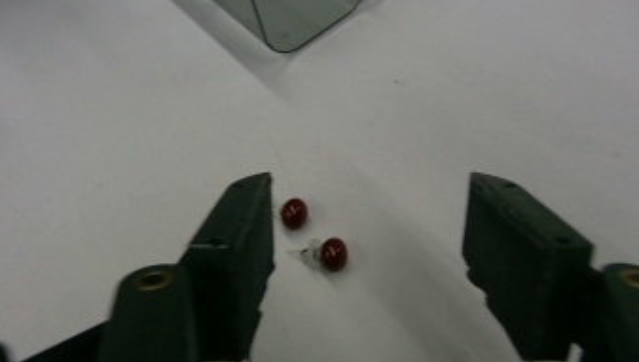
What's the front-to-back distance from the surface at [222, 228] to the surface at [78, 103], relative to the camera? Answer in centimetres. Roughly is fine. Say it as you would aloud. Twelve centimetres.
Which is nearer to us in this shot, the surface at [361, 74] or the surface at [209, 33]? The surface at [361, 74].
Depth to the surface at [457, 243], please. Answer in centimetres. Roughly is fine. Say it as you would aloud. Fourteen centimetres.
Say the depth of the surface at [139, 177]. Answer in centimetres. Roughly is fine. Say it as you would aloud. Seventeen centimetres.
